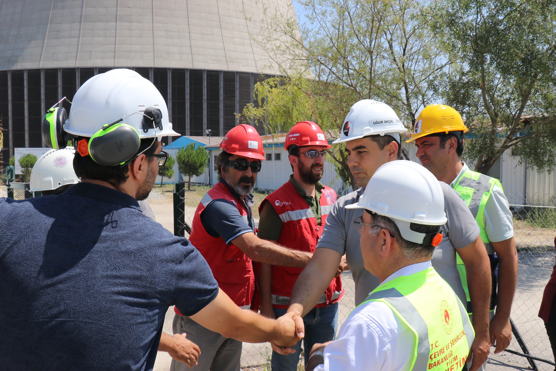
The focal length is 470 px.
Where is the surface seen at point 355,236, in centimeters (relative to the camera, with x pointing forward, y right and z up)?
(278, 47, -31)

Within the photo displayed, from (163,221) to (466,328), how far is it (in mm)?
15796

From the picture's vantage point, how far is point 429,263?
5.90 feet

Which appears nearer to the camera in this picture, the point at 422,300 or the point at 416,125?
the point at 422,300

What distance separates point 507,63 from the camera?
10566 millimetres

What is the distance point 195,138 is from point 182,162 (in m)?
11.9

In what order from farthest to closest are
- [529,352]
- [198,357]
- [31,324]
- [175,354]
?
1. [529,352]
2. [198,357]
3. [175,354]
4. [31,324]

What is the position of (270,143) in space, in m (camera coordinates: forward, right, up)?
(24.97, -0.37, 2.23)

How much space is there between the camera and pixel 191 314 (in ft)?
5.67

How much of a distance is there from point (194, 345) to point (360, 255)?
3.49 ft

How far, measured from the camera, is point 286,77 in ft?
50.4

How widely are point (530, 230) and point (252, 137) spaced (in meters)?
12.7

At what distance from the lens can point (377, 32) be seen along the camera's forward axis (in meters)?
11.8

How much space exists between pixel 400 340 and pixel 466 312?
2.86ft

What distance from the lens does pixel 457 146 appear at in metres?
3.27

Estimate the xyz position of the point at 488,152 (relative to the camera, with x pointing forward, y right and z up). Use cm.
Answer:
(1134, 522, 82)

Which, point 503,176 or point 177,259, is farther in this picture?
point 503,176

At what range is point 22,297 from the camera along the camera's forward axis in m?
1.47

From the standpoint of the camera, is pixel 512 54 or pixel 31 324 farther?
pixel 512 54

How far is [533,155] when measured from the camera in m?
11.4

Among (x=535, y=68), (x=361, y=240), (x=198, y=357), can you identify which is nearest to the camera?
(x=361, y=240)

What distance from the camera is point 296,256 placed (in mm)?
3247

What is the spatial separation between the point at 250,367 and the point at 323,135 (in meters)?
2.84
